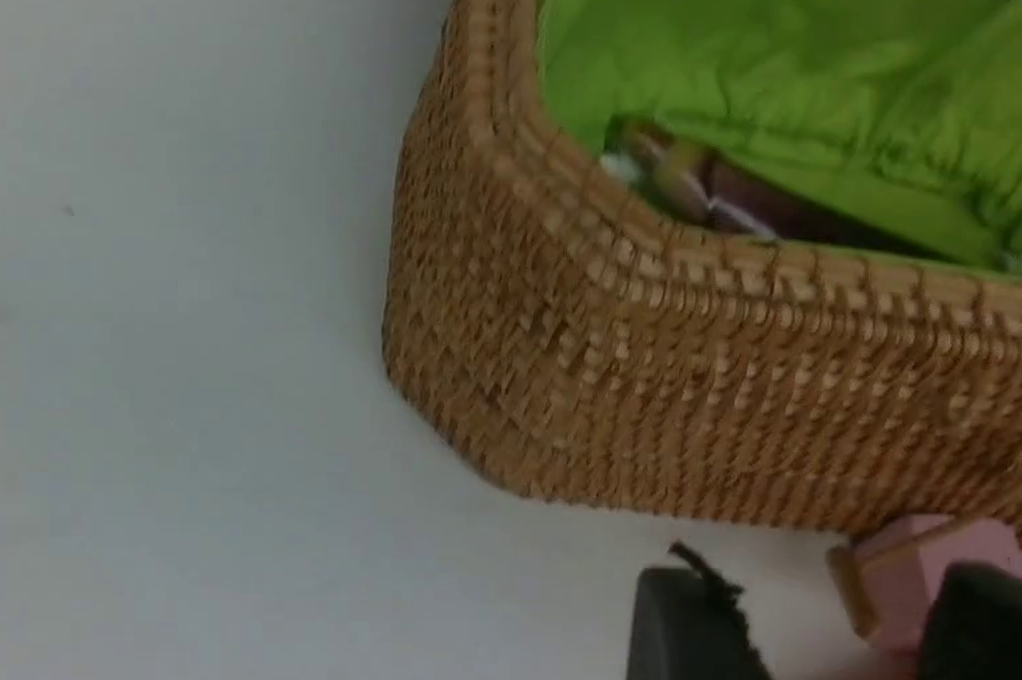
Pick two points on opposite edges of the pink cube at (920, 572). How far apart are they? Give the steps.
Physical span ≈ 4.7 cm
Edge pixels: (871, 607), (996, 520)
Span in the image = √((996 - 871)² + (607 - 520)²) = 152 px
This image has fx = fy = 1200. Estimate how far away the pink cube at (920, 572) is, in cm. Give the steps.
Distance from the camera = focal length × physical span / span in the image = 1200 × 4.7 / 152 = 37.1 cm
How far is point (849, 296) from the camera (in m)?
0.30
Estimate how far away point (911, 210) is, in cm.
47.3
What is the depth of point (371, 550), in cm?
37.2
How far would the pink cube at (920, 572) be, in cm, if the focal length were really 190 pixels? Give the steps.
Distance from the camera = focal length × physical span / span in the image = 190 × 4.7 / 152 = 5.9 cm
